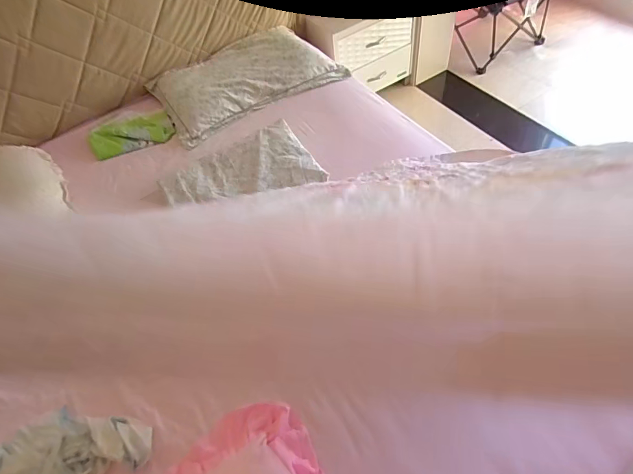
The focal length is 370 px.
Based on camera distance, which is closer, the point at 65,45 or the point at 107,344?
the point at 107,344

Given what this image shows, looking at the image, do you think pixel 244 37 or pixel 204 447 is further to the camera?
pixel 244 37

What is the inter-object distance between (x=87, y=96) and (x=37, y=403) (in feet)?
3.984

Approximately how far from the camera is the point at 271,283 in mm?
957

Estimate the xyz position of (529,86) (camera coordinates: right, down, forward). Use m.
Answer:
(1.183, -0.837, 2.076)

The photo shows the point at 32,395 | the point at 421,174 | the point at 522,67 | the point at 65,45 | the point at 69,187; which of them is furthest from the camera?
the point at 522,67

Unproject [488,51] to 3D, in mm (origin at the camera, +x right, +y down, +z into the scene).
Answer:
(1042, -1128, 2270)

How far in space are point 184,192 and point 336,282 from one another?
2.081ft

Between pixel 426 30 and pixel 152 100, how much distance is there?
4.827ft

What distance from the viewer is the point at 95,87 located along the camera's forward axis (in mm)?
1568

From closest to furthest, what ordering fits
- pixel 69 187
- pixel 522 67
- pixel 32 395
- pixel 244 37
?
pixel 32 395 < pixel 69 187 < pixel 244 37 < pixel 522 67

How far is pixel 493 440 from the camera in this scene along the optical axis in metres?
0.749

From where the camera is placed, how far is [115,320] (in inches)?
39.46

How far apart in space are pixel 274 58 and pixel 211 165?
2.010 feet

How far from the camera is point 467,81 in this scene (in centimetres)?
217.8

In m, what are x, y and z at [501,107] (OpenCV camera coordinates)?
(1.012, -0.707, 2.044)

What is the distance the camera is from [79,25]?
149.0 cm

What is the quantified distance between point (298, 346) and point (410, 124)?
35.97 inches

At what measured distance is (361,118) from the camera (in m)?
1.450

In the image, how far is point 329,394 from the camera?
0.858 meters

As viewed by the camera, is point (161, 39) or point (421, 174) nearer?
point (421, 174)

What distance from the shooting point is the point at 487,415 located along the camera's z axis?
766 mm

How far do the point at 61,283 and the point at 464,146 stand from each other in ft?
5.921
